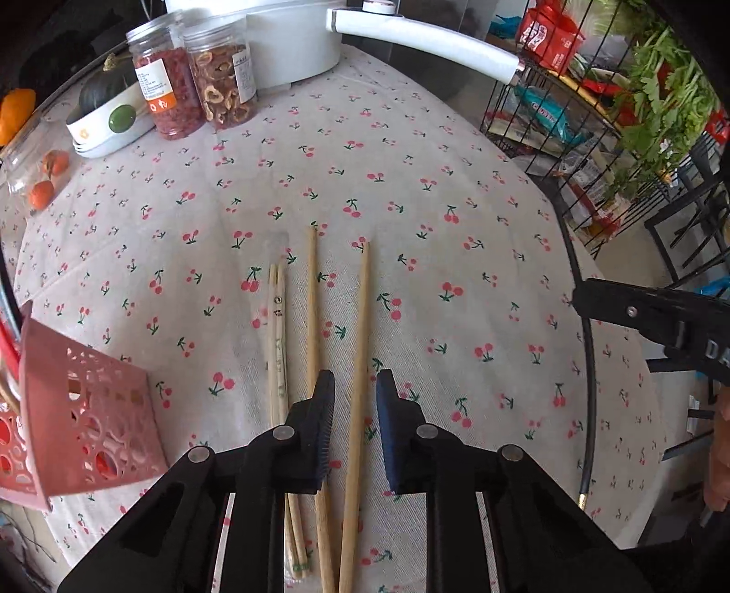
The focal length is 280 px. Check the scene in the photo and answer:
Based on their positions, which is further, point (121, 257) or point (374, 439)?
point (121, 257)

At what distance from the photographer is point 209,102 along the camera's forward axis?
0.190 meters

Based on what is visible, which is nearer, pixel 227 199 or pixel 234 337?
pixel 234 337

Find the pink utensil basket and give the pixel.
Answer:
[86,410]

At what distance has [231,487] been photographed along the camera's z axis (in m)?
0.064

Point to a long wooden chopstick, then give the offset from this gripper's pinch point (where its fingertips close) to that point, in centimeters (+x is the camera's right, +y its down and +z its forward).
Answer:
[360, 346], offset (0.2, -1.3, 2.5)

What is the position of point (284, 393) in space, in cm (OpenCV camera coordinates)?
(-3.8, 4.6, 14.0)

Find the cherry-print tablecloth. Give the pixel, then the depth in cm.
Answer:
[410, 192], 20.4 cm

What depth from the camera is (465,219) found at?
19.8cm

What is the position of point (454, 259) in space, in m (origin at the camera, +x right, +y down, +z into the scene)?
(0.068, -0.033, 0.184)

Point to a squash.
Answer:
(105, 87)

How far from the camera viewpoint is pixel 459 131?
0.247 m

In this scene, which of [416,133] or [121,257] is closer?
[121,257]

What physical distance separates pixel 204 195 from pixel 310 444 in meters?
0.204

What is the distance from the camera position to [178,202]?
18.4 cm

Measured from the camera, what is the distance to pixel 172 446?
12.3 cm

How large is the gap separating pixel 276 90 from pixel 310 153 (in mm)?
141

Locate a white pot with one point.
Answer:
[292, 41]

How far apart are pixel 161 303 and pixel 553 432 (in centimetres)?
27.5

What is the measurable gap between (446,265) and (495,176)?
0.129m

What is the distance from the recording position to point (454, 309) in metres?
0.170

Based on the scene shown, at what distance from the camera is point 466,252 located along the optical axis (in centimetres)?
18.7
